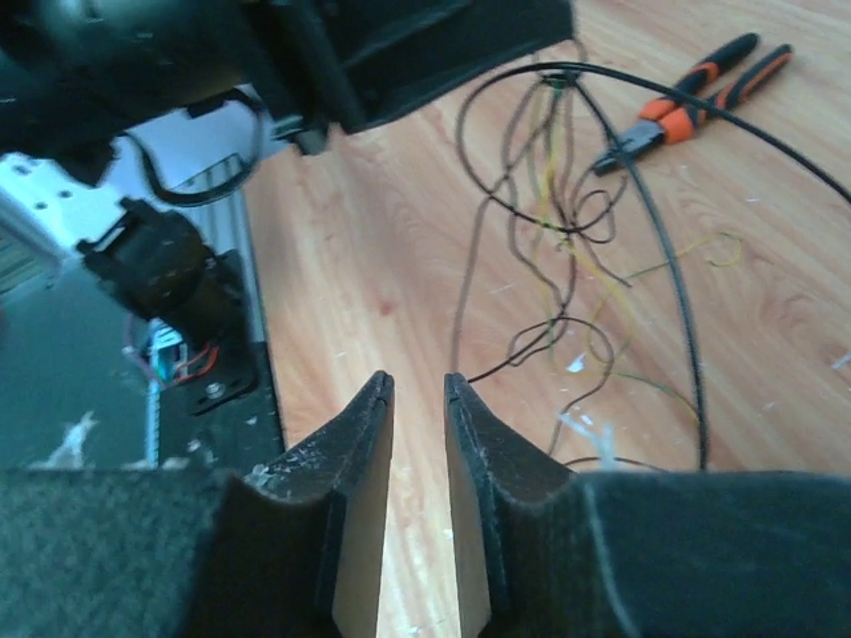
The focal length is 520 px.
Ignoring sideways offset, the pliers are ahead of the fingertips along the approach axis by 13.2 inches.
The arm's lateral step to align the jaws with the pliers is 8.7 inches to the right.
